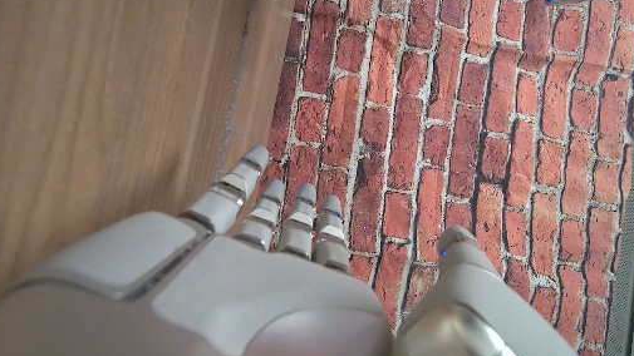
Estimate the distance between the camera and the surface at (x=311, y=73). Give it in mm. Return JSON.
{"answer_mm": 579}
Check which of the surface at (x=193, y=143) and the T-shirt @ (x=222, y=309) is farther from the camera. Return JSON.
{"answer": null}
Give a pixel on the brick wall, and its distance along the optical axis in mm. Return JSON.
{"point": [428, 114], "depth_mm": 592}
